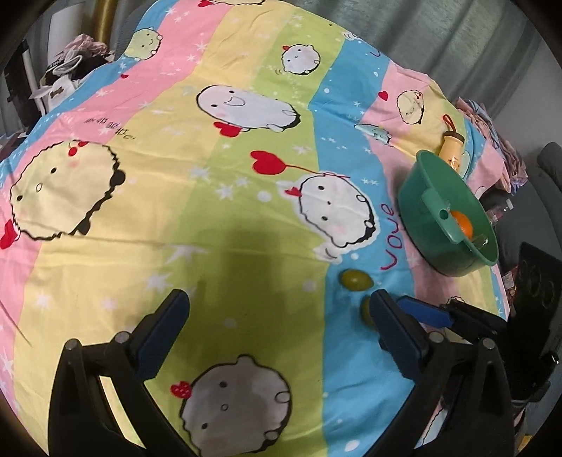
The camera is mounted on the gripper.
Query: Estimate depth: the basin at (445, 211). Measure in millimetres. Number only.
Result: 183
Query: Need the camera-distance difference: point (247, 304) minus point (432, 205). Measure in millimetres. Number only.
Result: -51
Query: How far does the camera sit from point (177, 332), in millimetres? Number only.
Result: 89
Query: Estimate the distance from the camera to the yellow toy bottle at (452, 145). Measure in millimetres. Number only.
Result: 390
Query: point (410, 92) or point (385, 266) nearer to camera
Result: point (385, 266)
